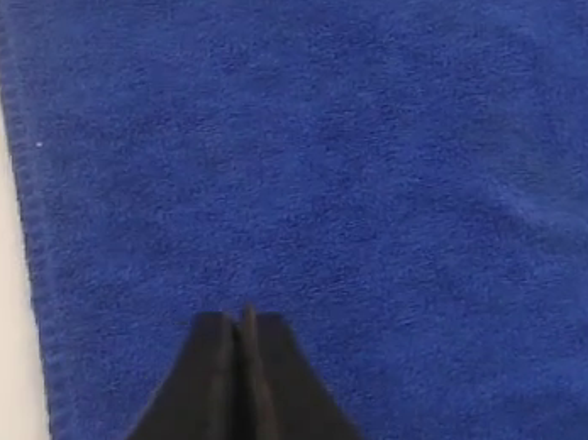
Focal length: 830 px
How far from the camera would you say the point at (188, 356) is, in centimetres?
10.1 centimetres from the camera.
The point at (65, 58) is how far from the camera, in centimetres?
I'd say 24.4 centimetres.
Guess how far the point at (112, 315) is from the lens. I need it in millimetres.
Around 216 millimetres.
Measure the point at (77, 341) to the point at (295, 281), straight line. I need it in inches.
Best guess: 2.4 inches.
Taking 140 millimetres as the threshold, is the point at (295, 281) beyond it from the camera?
Yes.
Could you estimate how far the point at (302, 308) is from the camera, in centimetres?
The camera is 22.8 centimetres from the point at (302, 308).
